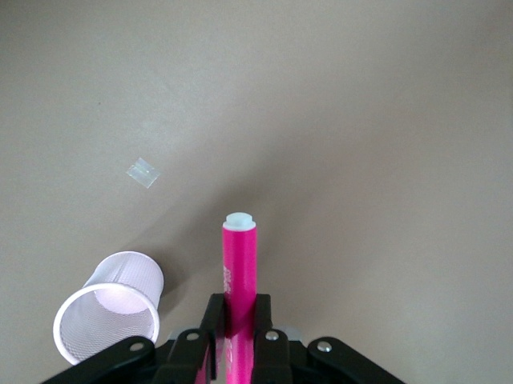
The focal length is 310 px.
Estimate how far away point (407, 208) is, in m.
0.433
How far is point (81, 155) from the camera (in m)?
0.339
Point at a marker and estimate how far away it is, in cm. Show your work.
Location: (239, 227)
Edge pixels: (225, 298), (255, 298)
Apparent size = 255 - 225 = 30 px
Real size: about 1.4 cm
Depth = focal length * real size / apparent size = 310 * 1.4 / 30 = 14.5 cm
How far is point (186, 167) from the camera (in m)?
0.364
